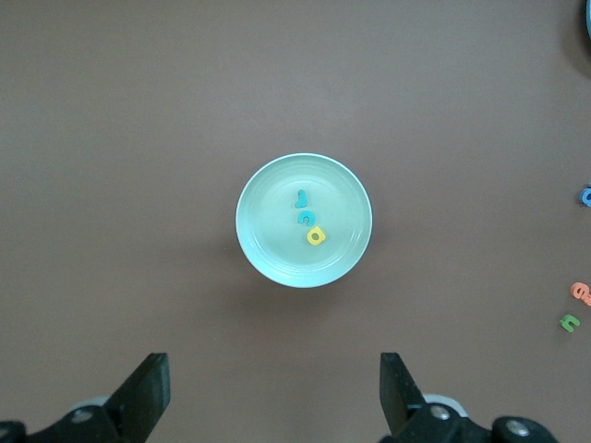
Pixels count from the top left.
(1) Depth of the point at <212, 21> from the viewer (cm)? Format: JSON
Solution: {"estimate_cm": 49.3}
(2) Is the point at <364, 52> farther from the camera than the point at <33, 410>, or is it the other way around? Format: JSON
Solution: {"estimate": "point at <33, 410>"}
(3) Guess how far the point at <543, 198> is from the lens. In cm, please. Format: JSON
Solution: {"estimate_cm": 54.6}
